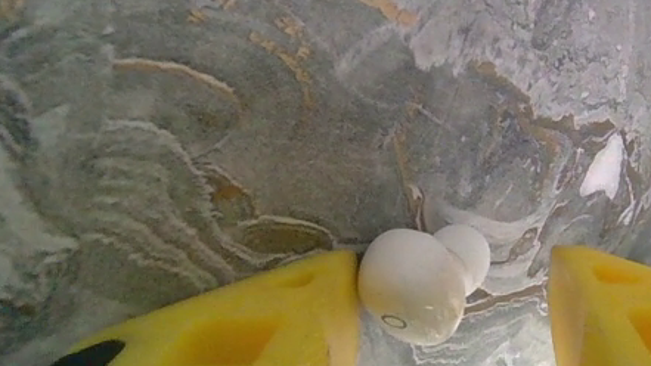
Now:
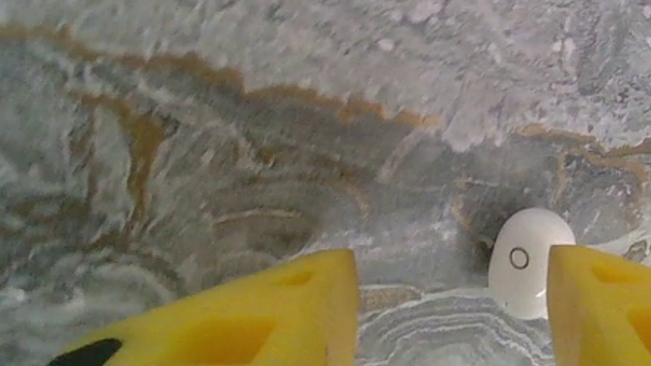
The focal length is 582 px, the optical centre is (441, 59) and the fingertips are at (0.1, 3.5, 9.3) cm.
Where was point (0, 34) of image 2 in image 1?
out of view
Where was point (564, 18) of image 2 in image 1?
out of view
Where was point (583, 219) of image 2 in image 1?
[499, 189]
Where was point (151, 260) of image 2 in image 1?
out of view
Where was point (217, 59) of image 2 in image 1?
out of view
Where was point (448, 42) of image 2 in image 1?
out of view
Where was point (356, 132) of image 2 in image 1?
out of view
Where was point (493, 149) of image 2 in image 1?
[449, 78]
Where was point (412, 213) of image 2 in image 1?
[355, 130]
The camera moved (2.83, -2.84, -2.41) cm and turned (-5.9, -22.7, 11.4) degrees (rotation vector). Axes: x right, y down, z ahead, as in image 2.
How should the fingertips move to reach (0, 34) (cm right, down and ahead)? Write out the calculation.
Same point in image 1: out of view, so can't triangulate
Depth ≈ 7.5 cm
Right of the camera = (x − centre x) × depth / focal length = (0 − 441) × 7.5 / 582 = -5.7 cm
Down from the camera = (y − centre y) × depth / focal length = (34 − 59) × 7.5 / 582 = -0.3 cm
From the fingertips = (right, down, depth) − fingertips = (-5.7, -0.3, 7.5) − (0.1, 3.5, 9.3) = (-5.8, -3.8, -1.8) cm
Is that point where the fingertips would close? no
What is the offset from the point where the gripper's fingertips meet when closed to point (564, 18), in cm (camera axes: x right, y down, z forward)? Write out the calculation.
Same point in image 1: out of view, so can't triangulate
Depth ≈ 11.4 cm
Right of the camera = (x − centre x) × depth / focal length = (564 − 441) × 11.4 / 582 = 2.4 cm
Down from the camera = (y − centre y) × depth / focal length = (18 − 59) × 11.4 / 582 = -0.8 cm
From the fingertips = (right, down, depth) − fingertips = (2.4, -0.8, 11.4) − (0.1, 3.5, 9.3) = (2.3, -4.3, 2.1) cm
Is that point where the fingertips would close? no
